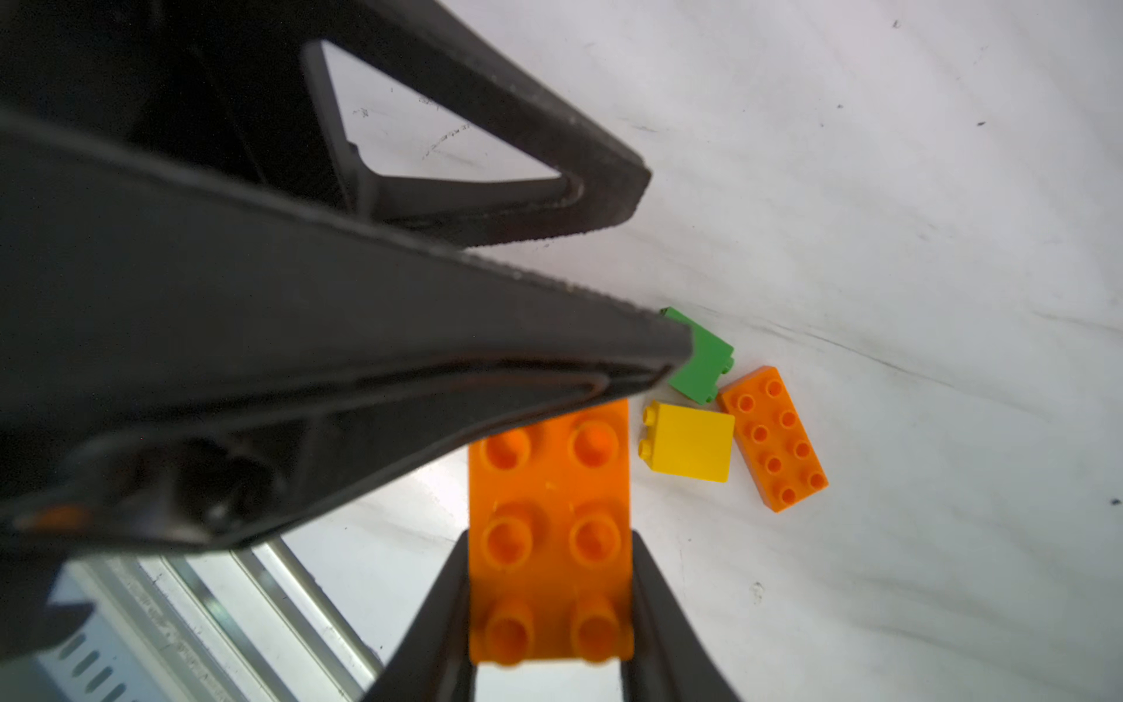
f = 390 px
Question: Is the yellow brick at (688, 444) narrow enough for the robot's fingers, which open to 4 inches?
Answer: Yes

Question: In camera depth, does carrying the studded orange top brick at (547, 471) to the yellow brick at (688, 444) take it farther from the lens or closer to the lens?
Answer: Farther

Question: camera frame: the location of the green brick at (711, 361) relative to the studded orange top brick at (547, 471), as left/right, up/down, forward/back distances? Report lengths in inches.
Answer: 3.2 inches to the right, then 0.5 inches up, then 4.6 inches forward

